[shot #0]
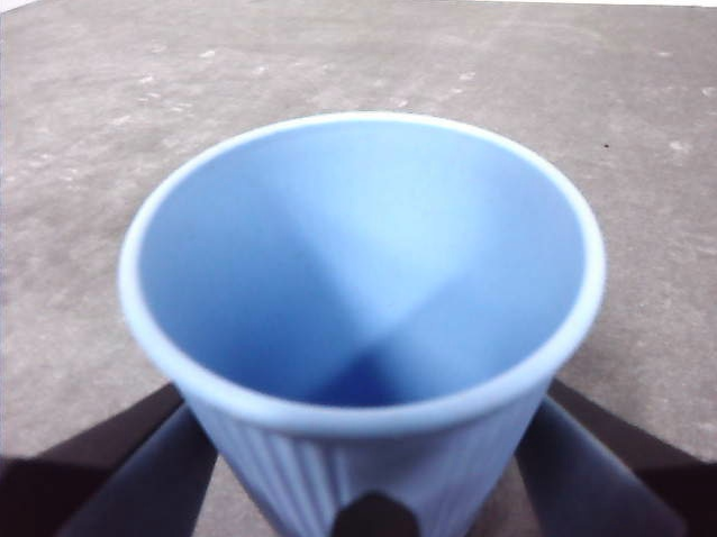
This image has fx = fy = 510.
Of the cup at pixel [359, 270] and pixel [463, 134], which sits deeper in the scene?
the cup at pixel [359, 270]
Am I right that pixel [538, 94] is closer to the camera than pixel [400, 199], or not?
no
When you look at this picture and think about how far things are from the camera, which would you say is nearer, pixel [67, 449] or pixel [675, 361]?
pixel [67, 449]
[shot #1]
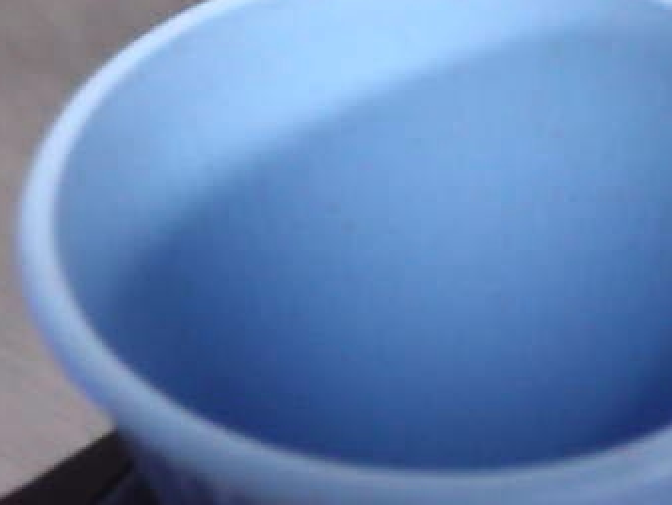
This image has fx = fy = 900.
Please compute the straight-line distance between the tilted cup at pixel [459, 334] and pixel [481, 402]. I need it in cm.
about 1.3cm
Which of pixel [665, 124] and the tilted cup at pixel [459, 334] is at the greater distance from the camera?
the tilted cup at pixel [459, 334]
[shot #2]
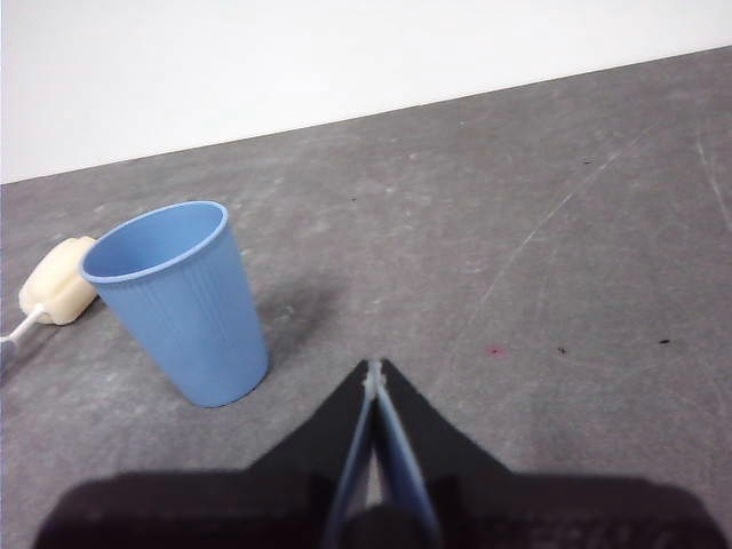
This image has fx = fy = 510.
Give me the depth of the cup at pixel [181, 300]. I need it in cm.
about 26.4cm
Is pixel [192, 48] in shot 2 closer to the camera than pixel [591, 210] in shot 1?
no
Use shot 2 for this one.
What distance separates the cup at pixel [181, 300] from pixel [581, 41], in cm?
about 62.3cm
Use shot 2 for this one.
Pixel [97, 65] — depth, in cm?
about 76.0cm
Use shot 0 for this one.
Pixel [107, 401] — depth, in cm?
about 19.6cm
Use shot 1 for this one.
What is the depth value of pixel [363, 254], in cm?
about 13.1cm
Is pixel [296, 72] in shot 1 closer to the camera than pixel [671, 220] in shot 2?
yes
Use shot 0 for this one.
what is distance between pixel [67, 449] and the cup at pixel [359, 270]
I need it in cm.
about 7.2cm
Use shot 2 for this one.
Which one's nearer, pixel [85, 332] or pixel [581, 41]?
pixel [85, 332]
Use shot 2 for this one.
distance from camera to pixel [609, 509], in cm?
about 5.4cm
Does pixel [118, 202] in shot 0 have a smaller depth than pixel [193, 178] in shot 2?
yes
